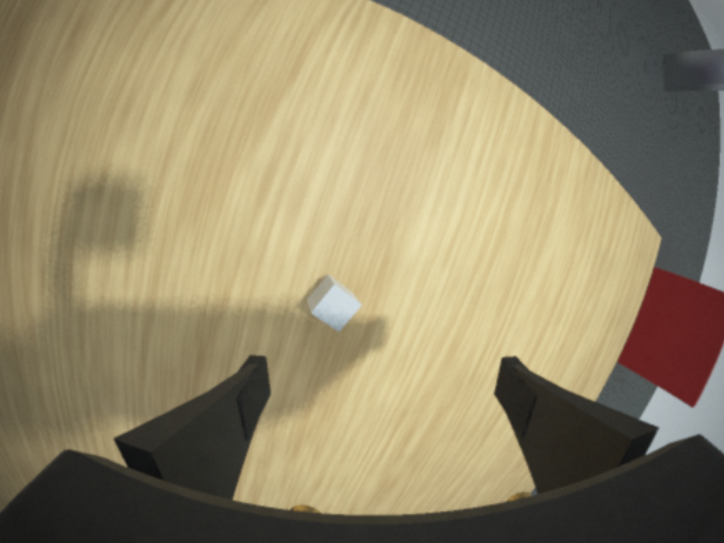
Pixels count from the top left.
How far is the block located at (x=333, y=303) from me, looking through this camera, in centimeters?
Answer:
16.3
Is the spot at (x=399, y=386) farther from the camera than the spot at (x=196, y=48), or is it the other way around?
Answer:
spot at (x=399, y=386)
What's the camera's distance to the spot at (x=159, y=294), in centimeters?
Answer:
15.3
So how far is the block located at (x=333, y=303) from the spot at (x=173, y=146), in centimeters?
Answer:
12.2
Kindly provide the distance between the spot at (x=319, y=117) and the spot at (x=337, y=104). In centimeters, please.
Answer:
1.3
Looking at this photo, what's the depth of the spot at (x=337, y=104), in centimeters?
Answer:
15.3
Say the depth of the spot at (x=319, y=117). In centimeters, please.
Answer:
15.3
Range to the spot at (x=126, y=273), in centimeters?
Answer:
14.4
